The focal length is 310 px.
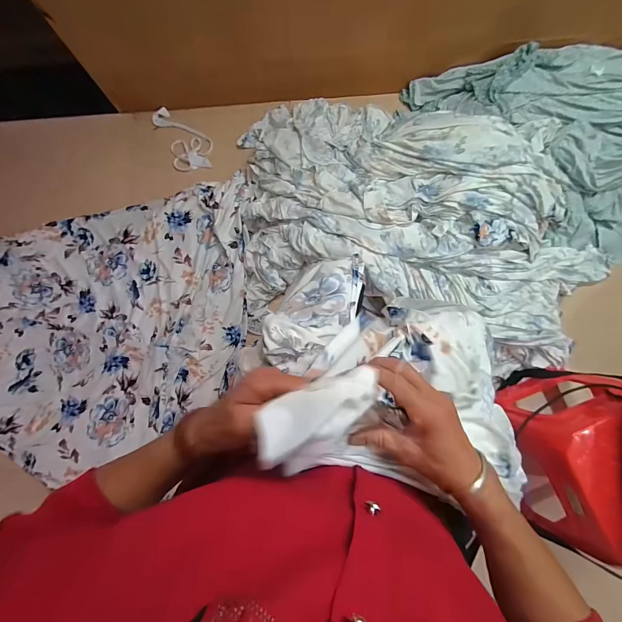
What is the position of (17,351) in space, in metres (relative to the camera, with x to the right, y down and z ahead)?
(-0.838, 0.116, 0.871)

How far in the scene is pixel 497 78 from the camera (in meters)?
0.83

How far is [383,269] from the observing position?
2.509ft

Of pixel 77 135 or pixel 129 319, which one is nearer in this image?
pixel 129 319

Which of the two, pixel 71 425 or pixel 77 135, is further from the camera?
pixel 77 135

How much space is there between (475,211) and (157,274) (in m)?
0.87

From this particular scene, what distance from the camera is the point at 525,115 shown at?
81.5 centimetres

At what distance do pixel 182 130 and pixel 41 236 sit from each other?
0.52 m

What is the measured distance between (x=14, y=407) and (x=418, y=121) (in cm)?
134.3

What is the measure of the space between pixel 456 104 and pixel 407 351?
0.89 metres

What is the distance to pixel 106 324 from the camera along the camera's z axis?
2.864 ft

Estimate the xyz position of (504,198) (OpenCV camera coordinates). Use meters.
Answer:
(0.460, -0.267, 0.727)

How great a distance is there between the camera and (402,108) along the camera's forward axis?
3.224 feet

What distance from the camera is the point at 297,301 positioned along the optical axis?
473 mm

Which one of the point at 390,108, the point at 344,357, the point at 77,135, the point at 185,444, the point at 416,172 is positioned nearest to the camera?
the point at 185,444

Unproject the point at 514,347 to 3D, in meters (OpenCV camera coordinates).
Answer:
(0.535, 0.096, 0.803)

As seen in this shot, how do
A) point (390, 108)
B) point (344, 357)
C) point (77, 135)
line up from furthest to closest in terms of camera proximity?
point (77, 135), point (390, 108), point (344, 357)

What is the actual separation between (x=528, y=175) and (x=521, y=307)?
0.31 metres

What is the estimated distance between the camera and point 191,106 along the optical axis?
1033 mm

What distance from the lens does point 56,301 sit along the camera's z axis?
88.6 centimetres

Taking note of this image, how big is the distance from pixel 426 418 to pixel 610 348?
1155 millimetres

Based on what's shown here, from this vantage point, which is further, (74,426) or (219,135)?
(219,135)

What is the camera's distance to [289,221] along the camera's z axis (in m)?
0.81
